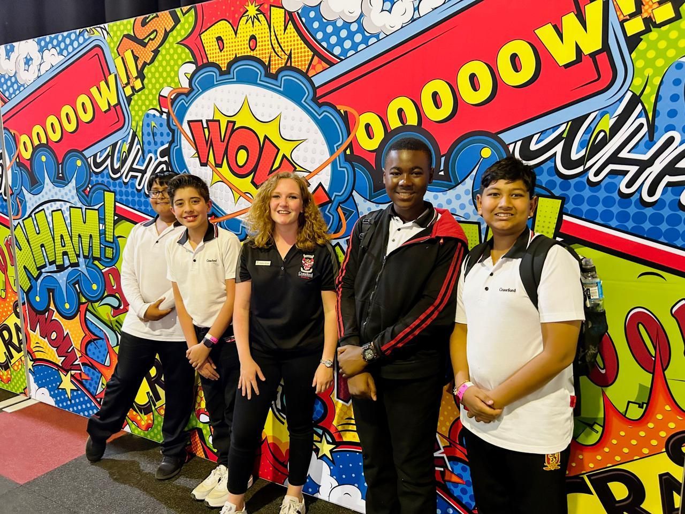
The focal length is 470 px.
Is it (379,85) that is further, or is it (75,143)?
(75,143)

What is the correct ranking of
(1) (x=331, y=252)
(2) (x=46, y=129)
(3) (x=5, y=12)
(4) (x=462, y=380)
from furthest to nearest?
1. (3) (x=5, y=12)
2. (2) (x=46, y=129)
3. (1) (x=331, y=252)
4. (4) (x=462, y=380)

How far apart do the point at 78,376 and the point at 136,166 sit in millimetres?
1516

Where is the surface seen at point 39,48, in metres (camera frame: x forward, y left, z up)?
(2.87, 1.86, 1.28)

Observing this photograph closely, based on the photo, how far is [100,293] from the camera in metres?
2.91

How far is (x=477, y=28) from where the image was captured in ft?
5.81

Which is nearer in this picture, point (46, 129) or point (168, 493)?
point (168, 493)

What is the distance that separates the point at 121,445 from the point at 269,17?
8.35 ft

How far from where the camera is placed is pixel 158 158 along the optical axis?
8.46ft

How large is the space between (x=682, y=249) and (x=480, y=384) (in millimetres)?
816

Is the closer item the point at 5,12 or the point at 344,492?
the point at 344,492

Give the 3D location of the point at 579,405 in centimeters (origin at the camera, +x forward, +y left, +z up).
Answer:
(179, -91, -57)

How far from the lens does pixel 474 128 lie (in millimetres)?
1838

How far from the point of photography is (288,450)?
242cm

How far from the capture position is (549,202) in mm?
1755

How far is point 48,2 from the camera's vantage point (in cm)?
330

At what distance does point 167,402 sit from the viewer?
2.57 meters

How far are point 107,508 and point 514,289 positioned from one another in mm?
2140

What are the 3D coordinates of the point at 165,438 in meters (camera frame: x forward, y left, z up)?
(2.60, 0.99, -1.01)

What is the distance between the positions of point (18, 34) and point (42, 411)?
2762 millimetres

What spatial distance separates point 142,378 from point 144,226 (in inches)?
34.4

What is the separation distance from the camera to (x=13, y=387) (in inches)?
139

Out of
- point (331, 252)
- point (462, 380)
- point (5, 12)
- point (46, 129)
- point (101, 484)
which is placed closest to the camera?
point (462, 380)
